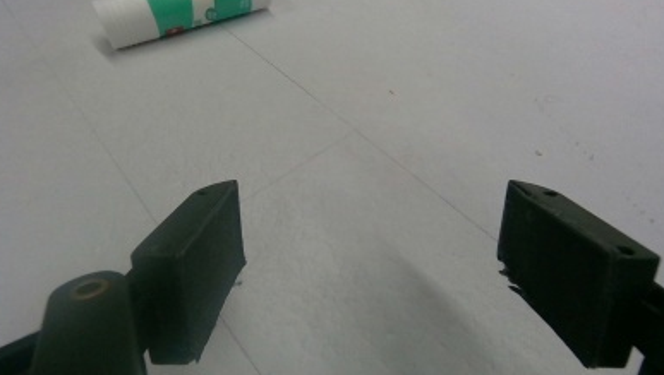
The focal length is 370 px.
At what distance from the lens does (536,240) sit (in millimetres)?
84

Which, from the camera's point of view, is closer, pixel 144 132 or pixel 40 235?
pixel 40 235

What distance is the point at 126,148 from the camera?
0.165 m

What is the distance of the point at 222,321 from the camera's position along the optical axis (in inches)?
4.79

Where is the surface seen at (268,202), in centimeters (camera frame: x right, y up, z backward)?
(-2.5, -0.6, -15.0)

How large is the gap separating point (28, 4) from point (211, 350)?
10.21 inches

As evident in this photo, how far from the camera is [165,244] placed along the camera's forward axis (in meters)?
0.068

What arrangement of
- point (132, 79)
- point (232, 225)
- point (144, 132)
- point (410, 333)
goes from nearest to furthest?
point (232, 225) < point (410, 333) < point (144, 132) < point (132, 79)

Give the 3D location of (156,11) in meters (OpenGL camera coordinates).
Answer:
(-0.094, 0.095, -0.199)

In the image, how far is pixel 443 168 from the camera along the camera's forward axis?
0.162 meters

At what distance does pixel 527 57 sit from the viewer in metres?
0.214

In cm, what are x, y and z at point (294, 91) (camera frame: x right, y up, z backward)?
(-1.9, 4.9, -19.0)

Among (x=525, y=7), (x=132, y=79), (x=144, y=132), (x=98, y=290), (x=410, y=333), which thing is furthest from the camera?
(x=525, y=7)

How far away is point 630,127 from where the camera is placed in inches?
7.13

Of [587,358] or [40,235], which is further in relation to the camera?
[40,235]

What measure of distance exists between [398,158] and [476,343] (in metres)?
0.080

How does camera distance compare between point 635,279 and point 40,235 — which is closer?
point 635,279

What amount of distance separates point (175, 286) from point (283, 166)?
0.326 feet

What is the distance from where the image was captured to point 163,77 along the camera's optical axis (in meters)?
0.195

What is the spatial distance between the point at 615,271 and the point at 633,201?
4.72 inches

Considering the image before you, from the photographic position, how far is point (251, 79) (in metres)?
0.196

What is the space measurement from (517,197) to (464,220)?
0.059 meters

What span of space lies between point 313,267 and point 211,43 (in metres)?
0.151
